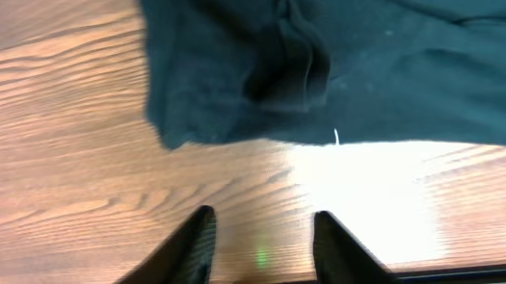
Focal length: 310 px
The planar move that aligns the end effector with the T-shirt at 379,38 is seven centimetres right and three centimetres up.
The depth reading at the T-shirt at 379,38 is nineteen centimetres.
